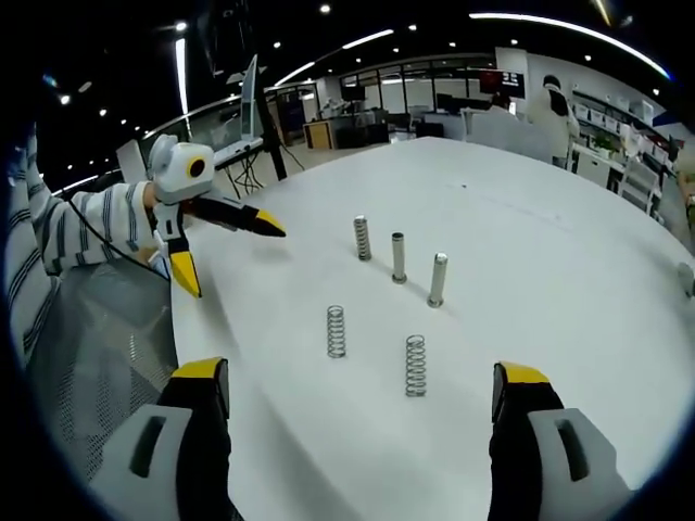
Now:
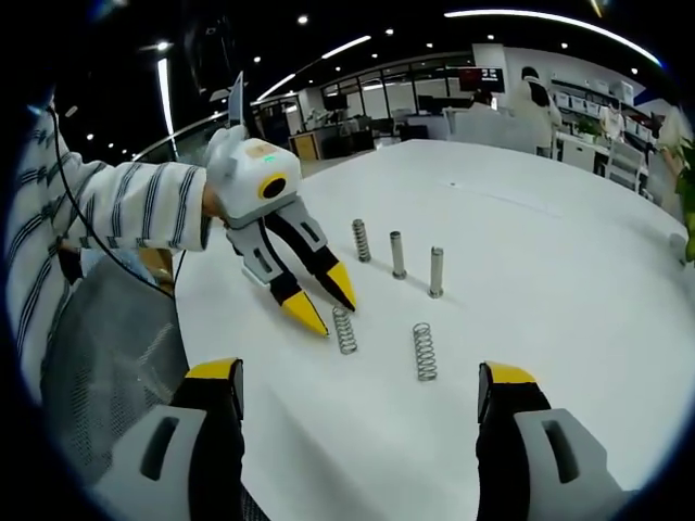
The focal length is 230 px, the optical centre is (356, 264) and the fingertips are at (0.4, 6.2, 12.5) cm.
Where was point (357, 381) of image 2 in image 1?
[344, 388]
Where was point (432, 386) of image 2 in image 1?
[421, 401]
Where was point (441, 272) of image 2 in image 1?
[443, 282]
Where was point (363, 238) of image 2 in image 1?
[364, 236]
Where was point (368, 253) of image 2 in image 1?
[369, 252]
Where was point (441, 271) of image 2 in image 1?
[443, 281]
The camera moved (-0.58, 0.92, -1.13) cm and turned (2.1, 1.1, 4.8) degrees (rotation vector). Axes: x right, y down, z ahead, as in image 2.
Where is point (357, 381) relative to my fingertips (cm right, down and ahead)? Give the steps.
Same point in image 1: (344, 388)
Lens distortion: too large to triangulate
Estimated depth ≈ 17.9 cm
Right of the camera ≈ 0.1 cm
Down from the camera ≈ 10.0 cm
From the fingertips = (right, down, depth) - fingertips = (0.1, 10.0, 17.9) - (0.4, 6.2, 12.5) = (-0.3, 3.8, 5.4) cm
Is that point where the fingertips would close? no
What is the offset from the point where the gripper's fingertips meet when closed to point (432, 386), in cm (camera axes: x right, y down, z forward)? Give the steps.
Same point in image 1: (421, 401)
Lens distortion: too large to triangulate
Estimated depth ≈ 16.1 cm
Right of the camera ≈ 6.2 cm
Down from the camera ≈ 10.0 cm
From the fingertips = (right, down, depth) - fingertips = (6.2, 10.0, 16.1) - (0.4, 6.2, 12.5) = (5.8, 3.8, 3.6) cm
Is that point where the fingertips would close? no
